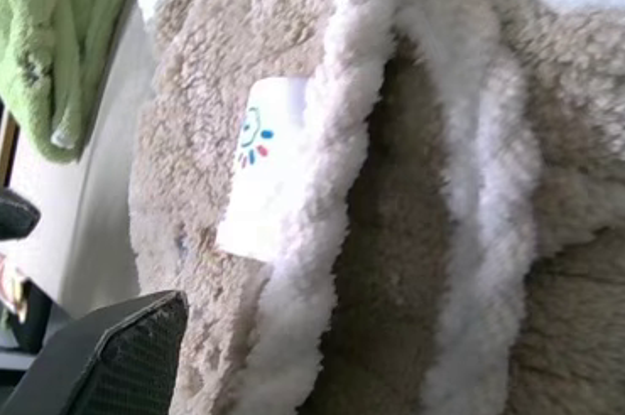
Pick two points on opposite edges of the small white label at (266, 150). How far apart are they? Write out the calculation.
Actual size: about 2.7 cm
Edges: (242, 255), (284, 78)
Size in pixels = sqrt((284 - 242)^2 + (255 - 78)^2) = 182 px
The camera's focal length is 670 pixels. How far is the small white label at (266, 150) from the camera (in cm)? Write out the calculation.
Distance from the camera = focal length * actual size / size in pixels = 670 * 2.7 / 182 = 9.9 cm
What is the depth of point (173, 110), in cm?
14.6
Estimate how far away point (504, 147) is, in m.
0.08
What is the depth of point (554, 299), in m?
0.09
